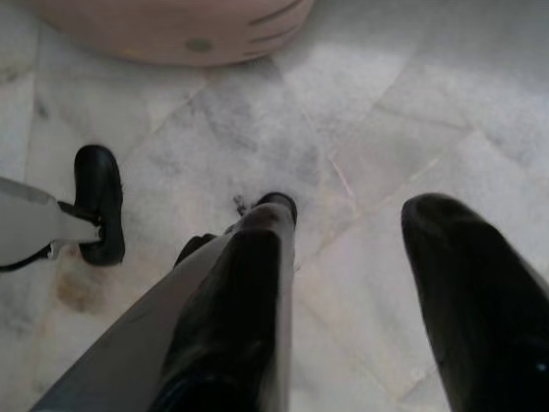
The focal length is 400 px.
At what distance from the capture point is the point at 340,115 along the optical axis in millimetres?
587

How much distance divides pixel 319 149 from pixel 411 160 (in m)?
0.14

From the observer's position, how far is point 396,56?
569 mm

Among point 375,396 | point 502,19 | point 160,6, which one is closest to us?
point 160,6

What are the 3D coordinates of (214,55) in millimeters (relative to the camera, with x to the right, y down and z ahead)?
(-77, -194, 509)

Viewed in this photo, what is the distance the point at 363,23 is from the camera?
56.6 centimetres

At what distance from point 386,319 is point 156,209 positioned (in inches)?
15.90

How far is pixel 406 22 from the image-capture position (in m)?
0.56

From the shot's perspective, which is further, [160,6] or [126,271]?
[126,271]

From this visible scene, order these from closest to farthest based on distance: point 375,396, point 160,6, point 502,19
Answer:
point 160,6 → point 502,19 → point 375,396

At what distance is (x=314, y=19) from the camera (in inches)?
22.37

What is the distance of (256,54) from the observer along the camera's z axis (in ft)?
1.73

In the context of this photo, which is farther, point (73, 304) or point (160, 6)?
point (73, 304)

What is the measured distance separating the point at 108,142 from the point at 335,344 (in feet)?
1.59

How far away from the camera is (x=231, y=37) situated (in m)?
0.45

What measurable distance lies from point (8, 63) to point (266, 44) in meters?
0.43

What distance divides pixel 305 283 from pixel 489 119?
1.217 ft

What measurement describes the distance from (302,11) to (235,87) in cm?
17.2

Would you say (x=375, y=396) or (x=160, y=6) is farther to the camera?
(x=375, y=396)

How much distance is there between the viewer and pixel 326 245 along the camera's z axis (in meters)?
0.62

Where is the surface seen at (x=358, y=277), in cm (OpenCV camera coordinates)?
(13.2, 11.2, 62.2)

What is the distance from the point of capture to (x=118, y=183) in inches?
24.62

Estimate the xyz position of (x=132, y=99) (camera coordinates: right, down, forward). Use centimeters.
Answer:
(-21.9, -16.4, 61.3)
